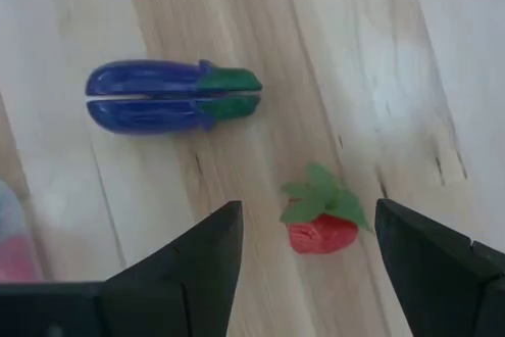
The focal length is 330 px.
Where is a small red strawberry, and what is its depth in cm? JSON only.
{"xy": [323, 228], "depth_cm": 12.6}
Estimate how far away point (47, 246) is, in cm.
18.0
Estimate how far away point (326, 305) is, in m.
0.161
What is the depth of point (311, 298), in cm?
16.2
